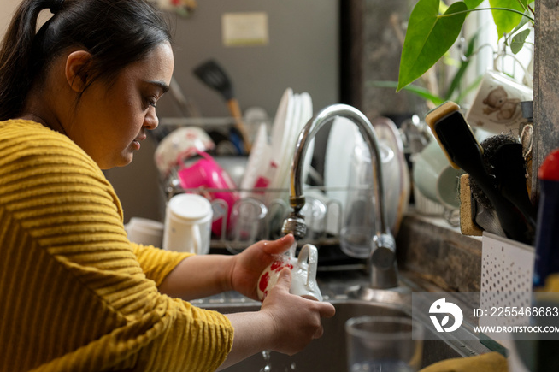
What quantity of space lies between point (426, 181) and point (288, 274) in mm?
436

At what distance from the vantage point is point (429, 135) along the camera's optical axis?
1.23 m

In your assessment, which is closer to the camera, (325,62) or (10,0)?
(10,0)

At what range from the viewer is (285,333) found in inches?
28.3

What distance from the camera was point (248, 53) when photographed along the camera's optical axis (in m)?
1.85

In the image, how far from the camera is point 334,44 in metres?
1.89

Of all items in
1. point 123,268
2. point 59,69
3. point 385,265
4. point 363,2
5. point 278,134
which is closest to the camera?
point 123,268

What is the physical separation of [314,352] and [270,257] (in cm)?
23

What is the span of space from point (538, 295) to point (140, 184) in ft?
4.66

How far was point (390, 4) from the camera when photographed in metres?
1.70

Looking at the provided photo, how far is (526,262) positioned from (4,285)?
55 cm

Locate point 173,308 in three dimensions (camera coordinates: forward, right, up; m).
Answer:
(0.64, -0.12, -0.14)

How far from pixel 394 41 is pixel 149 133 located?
2.62 feet

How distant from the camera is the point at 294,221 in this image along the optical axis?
33.6 inches

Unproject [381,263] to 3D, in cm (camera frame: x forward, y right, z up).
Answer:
(111, 20, -15)

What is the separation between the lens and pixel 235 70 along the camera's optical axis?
1.84 metres

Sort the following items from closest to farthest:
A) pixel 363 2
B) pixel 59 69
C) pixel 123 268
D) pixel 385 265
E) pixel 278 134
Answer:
pixel 123 268 → pixel 59 69 → pixel 385 265 → pixel 278 134 → pixel 363 2

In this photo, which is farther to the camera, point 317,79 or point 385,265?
point 317,79

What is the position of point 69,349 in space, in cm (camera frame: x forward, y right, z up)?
(59, -22, -17)

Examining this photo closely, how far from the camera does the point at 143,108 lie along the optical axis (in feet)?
2.61

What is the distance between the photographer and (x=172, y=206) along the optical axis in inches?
46.5

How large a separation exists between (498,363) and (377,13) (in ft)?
4.30
